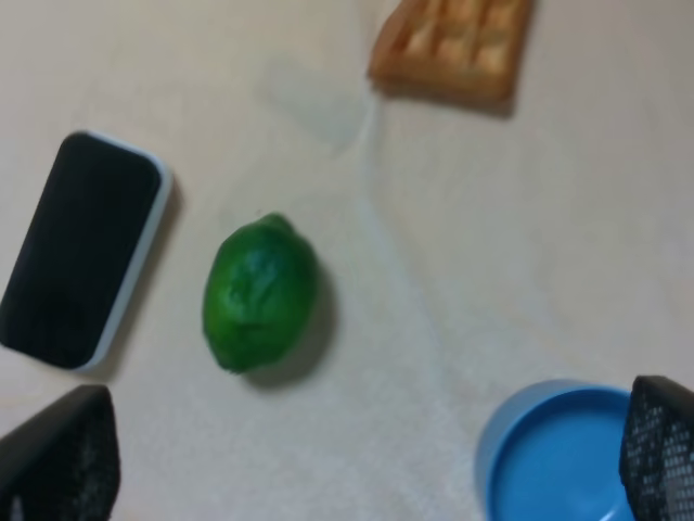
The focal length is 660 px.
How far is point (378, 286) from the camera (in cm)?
39.9
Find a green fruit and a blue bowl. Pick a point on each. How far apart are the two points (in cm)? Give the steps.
Green fruit: at (261, 290), depth ≈ 33.9 cm
Blue bowl: at (548, 450), depth ≈ 40.2 cm
Gap in the image plane ≈ 19.3 cm
Depth gap = 40.2 − 33.9 = 6.3 cm
Total distance = √(gap in the image plane² + depth gap²) = √(19.3² + 6.3²) = 20.3 cm
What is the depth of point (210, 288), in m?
0.349
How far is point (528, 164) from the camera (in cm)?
40.5
